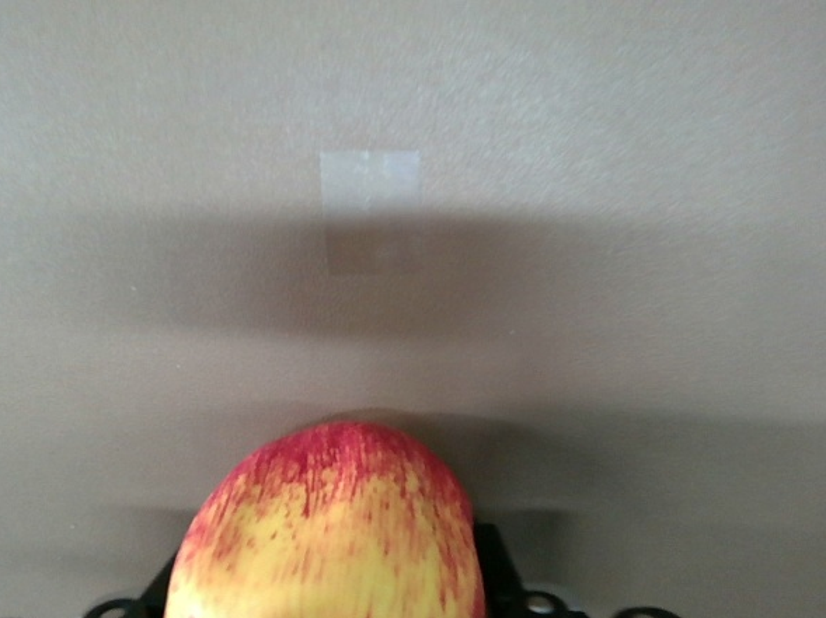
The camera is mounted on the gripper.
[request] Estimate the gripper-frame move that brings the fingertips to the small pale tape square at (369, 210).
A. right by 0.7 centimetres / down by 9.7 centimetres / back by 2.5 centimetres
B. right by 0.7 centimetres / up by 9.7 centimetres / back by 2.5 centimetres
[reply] B.
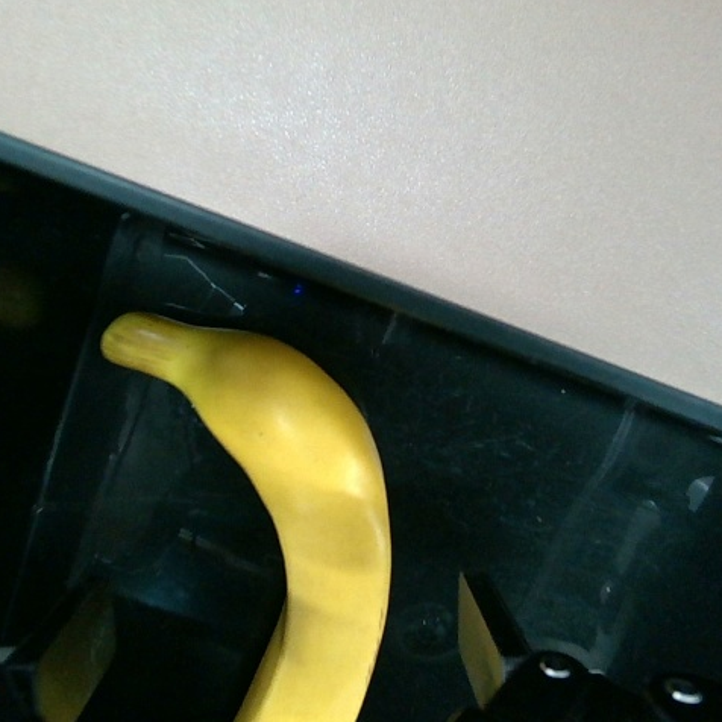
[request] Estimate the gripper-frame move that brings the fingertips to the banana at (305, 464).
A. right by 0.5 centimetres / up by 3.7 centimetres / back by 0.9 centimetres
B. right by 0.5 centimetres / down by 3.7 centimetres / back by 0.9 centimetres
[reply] A.
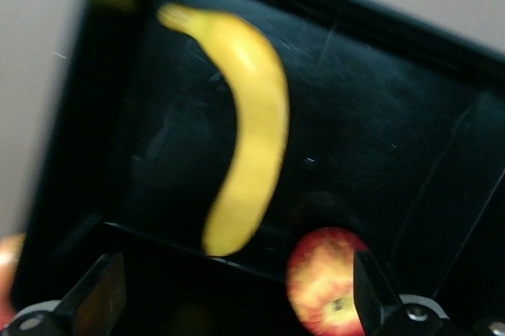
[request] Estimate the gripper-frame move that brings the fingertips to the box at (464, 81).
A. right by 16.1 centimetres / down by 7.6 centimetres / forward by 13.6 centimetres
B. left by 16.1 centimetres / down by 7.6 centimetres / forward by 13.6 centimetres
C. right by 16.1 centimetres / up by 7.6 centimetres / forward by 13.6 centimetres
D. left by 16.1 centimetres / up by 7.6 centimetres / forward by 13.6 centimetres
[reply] C.
